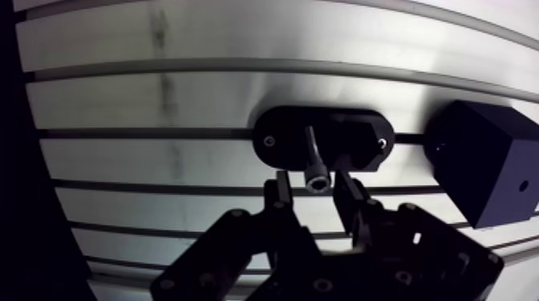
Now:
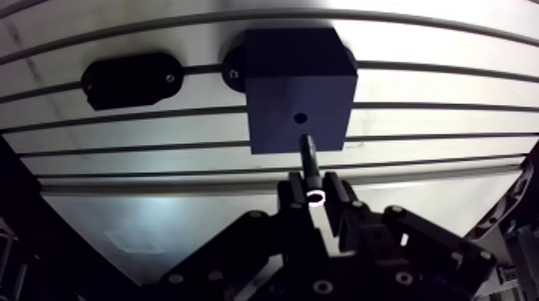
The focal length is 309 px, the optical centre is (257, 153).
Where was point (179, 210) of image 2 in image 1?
out of view
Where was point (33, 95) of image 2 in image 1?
[143, 137]
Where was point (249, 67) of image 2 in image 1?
[503, 130]
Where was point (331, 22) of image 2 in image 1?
[511, 101]
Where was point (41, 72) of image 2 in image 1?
[177, 101]
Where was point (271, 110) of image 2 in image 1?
[511, 175]
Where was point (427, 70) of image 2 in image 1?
out of view
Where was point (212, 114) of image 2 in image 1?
[390, 196]
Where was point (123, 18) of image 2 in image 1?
[346, 55]
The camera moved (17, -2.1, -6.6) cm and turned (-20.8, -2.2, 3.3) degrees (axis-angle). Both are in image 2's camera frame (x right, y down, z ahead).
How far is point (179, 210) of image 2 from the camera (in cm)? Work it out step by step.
Same point in image 1: out of view, so can't triangulate
Depth ≈ 42.2 cm
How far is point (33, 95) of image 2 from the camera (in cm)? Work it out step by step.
Same point in image 1: (143, 137)
Lens distortion: too large to triangulate
Depth ≈ 27.2 cm
